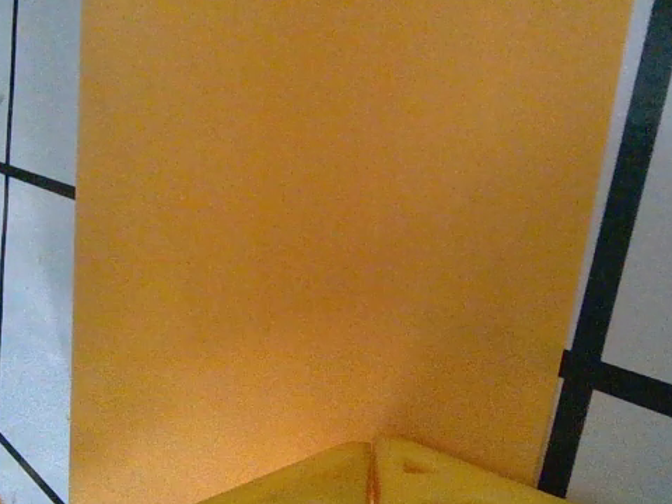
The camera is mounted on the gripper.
Query: depth of the spot at x=394, y=350
Measure in inches.
Result: 3.6 inches.
Query: How far does the spot at x=116, y=178 lie from the point of view of this shot? Measure in inches.
Result: 5.7 inches.
Query: What's the z-distance of the spot at x=37, y=167 from the camera? Measure in inches.
Result: 7.2 inches.
Query: Tell me the depth offset from the spot at x=508, y=416 to the spot at x=291, y=171. Measure in inches.
Result: 1.0 inches.
